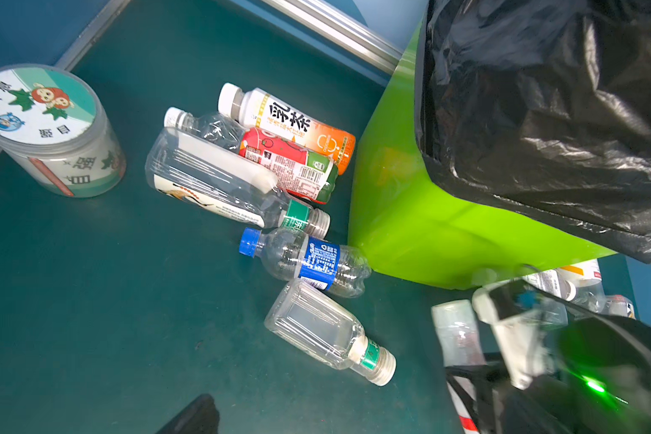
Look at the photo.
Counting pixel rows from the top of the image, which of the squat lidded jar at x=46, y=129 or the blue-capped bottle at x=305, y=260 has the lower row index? The squat lidded jar.
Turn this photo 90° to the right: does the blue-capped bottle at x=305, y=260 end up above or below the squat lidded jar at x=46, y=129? Below.
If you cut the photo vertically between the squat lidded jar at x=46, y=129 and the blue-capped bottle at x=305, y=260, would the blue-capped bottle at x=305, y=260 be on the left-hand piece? No.
